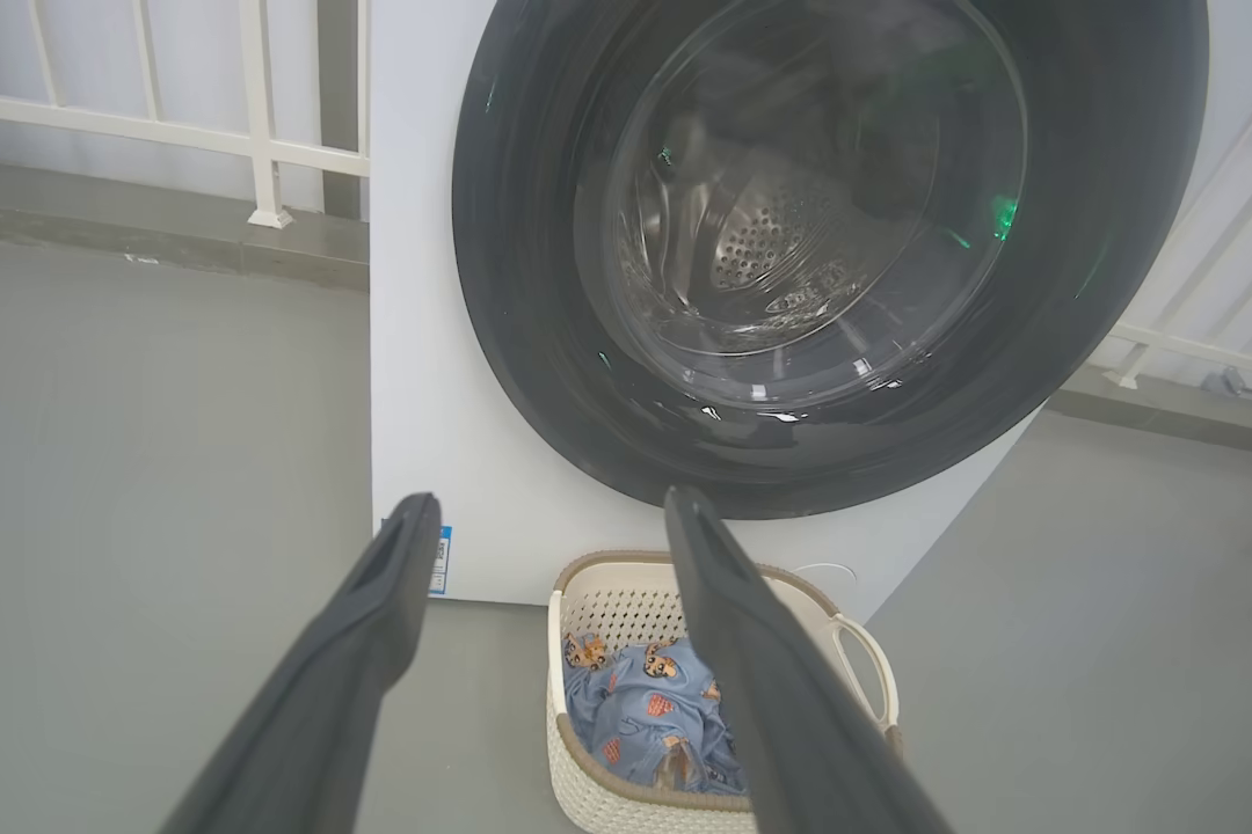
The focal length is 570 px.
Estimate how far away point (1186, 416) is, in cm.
143.5
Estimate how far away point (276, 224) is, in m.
1.155
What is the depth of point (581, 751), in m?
0.389
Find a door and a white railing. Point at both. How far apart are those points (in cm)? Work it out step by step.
Door: at (523, 290), depth ≈ 38.3 cm
White railing: at (255, 117), depth ≈ 101.4 cm
Offset across the image ≈ 69.9 cm
Depth offset = 101.4 − 38.3 = 63.1 cm
Total distance = √(offset across the image² + depth offset²) = √(69.9² + 63.1²) = 94.2 cm
